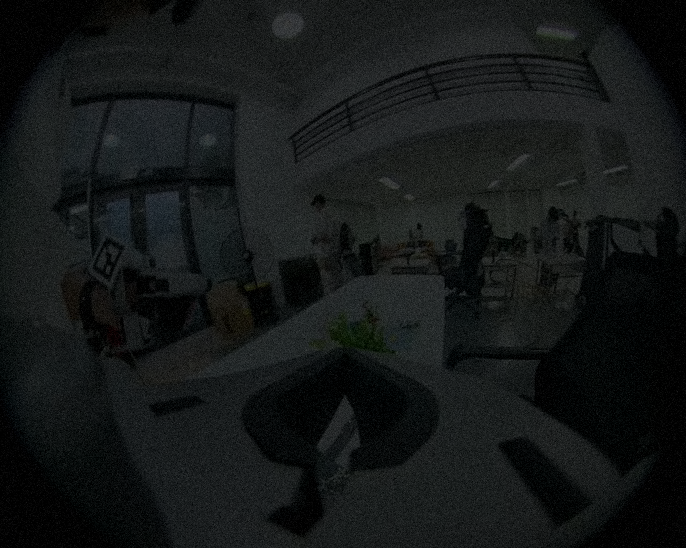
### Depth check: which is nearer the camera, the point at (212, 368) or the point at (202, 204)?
point at (212, 368)

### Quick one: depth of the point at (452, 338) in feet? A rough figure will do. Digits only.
4

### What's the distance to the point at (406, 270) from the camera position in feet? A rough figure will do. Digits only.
8

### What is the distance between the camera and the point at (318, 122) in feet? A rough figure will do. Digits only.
9

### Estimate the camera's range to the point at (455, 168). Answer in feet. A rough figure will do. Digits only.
11

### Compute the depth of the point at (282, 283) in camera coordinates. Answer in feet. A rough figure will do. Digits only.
10

